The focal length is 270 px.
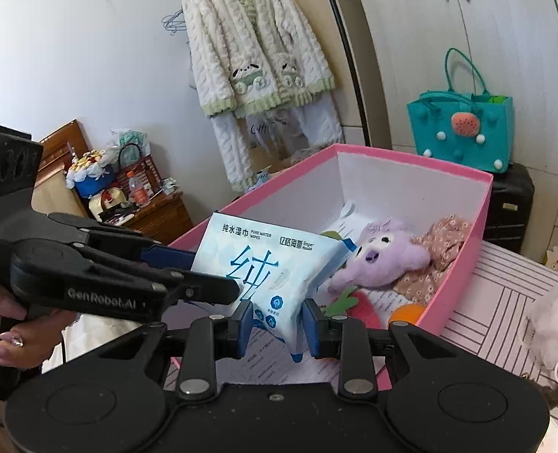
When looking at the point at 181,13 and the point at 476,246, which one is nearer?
the point at 476,246

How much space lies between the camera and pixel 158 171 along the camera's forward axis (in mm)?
1469

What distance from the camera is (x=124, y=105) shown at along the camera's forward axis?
123.3cm

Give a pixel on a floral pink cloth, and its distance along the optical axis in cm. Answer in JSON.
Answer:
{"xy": [435, 261], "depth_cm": 22.5}

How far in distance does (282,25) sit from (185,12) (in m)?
0.40

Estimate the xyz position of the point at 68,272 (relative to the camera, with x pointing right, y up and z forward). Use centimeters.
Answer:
(-9.4, -1.9, 9.7)

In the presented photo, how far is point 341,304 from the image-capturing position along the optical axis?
22.6cm

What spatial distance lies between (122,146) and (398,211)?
1.33 m

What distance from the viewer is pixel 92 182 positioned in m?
1.08

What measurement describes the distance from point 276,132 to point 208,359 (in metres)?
1.65

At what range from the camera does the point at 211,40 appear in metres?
0.83

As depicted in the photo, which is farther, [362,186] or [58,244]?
[362,186]

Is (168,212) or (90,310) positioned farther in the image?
(168,212)

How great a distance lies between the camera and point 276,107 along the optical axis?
3.433 feet

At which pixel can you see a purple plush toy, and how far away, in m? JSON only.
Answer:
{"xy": [383, 261], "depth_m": 0.252}

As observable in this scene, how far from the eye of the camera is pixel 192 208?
164.1 cm

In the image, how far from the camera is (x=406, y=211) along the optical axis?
0.31 m

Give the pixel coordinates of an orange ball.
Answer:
(406, 315)

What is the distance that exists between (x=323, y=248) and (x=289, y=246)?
0.02 meters

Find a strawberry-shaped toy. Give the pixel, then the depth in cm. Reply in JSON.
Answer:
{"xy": [364, 310], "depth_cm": 22.0}

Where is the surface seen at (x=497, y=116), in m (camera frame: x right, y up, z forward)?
(0.565, 0.297, 0.515)
